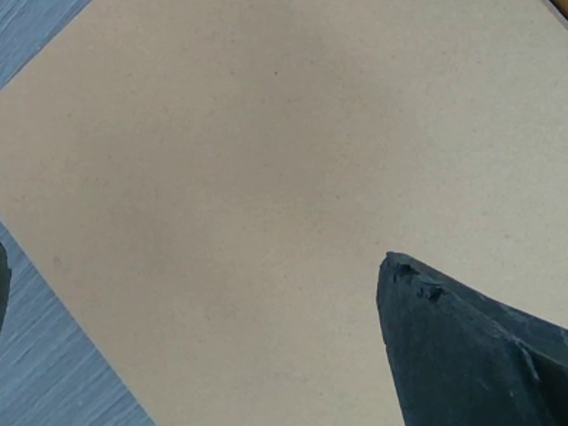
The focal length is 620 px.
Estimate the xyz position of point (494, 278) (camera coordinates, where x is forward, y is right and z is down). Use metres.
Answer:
(0.333, 0.106, 0.033)

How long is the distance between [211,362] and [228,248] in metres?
0.066

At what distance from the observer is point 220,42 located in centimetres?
33.3

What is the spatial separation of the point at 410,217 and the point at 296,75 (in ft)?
0.314

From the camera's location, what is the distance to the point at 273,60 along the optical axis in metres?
0.331

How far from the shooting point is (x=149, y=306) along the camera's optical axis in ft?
1.159

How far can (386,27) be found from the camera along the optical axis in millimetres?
324

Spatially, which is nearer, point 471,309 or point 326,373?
point 471,309

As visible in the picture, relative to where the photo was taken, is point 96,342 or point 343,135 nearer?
point 343,135

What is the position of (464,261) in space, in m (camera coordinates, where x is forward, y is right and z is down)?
(0.334, 0.091, 0.025)

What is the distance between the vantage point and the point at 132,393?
36.0 centimetres

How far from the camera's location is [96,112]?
344 mm

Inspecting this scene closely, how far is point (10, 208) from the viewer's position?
14.00 inches

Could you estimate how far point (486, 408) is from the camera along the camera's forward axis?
97mm

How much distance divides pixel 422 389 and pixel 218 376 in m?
0.246

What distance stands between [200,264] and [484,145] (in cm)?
16.2

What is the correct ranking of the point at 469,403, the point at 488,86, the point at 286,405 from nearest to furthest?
the point at 469,403
the point at 488,86
the point at 286,405

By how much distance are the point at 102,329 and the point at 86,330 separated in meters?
0.010

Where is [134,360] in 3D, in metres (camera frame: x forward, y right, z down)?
(0.358, -0.088, 0.086)

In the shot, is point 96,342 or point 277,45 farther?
point 96,342

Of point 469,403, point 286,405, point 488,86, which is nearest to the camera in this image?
point 469,403

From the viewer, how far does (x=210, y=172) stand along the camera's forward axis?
34.1cm

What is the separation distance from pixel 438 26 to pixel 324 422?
219 millimetres
